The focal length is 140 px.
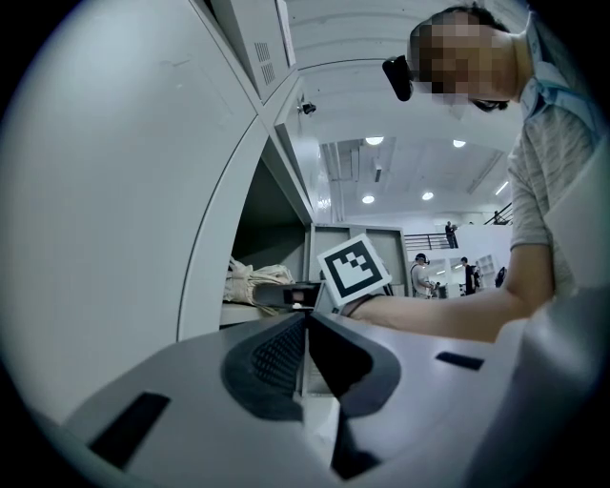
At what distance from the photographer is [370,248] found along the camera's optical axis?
0.166 meters

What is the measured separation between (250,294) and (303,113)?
16.50 inches

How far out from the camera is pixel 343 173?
3.708 m

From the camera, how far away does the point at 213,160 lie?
0.270 ft

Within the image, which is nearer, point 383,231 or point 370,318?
point 370,318

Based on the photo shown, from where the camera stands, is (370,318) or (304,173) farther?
(304,173)

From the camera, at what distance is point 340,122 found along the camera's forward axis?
3.512ft

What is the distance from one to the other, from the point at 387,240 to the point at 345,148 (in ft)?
11.640

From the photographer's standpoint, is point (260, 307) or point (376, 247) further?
point (376, 247)

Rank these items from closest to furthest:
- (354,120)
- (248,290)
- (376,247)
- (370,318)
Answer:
1. (370,318)
2. (248,290)
3. (376,247)
4. (354,120)

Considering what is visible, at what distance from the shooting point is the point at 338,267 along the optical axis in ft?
0.550

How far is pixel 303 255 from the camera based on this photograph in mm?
379

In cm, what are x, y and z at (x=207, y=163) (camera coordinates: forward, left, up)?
(7.7, 6.5, 5.4)

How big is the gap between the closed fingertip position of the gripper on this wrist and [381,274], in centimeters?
9.1

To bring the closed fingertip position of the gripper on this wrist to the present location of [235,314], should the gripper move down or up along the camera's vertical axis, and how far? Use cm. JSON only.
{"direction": "down", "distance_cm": 4.3}

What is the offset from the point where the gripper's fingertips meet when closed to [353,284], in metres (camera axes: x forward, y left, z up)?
(0.047, -0.046, 0.008)

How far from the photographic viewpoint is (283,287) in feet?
0.650

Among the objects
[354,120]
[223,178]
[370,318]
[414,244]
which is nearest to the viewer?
[223,178]

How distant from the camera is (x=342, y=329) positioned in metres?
0.077

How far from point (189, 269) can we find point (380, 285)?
0.174 meters

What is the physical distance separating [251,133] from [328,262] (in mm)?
166

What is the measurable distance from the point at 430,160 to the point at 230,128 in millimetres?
4485

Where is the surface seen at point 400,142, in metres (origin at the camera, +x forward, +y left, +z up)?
(2.480, -2.117, 2.293)

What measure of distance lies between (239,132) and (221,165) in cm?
4.6

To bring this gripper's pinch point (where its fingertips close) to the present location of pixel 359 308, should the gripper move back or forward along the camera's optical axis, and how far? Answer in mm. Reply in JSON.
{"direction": "forward", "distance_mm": 63}

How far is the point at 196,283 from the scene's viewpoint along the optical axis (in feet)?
0.233

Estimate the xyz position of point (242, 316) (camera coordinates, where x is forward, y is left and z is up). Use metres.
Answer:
(0.188, 0.093, -0.106)
